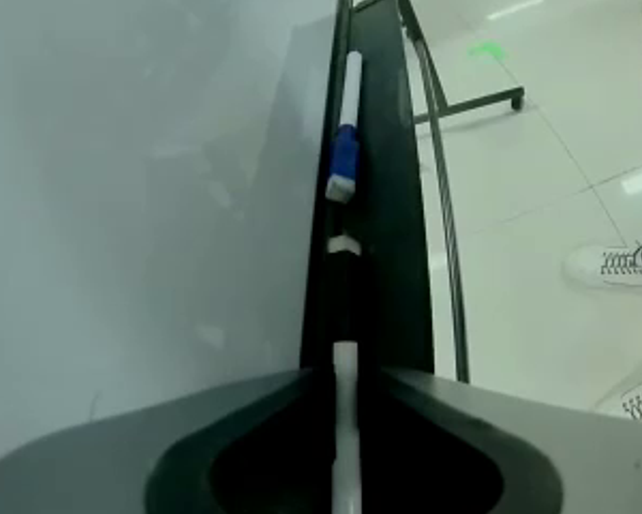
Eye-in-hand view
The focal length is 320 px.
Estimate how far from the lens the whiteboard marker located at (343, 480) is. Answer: About 11.4 centimetres
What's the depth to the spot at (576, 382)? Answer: About 65.3 centimetres
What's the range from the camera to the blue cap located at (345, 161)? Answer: About 14.6 centimetres
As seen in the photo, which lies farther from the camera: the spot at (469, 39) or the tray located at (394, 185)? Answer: The spot at (469, 39)
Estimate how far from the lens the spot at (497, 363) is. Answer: About 78.1 centimetres
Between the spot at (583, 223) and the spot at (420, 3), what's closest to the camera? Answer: The spot at (583, 223)
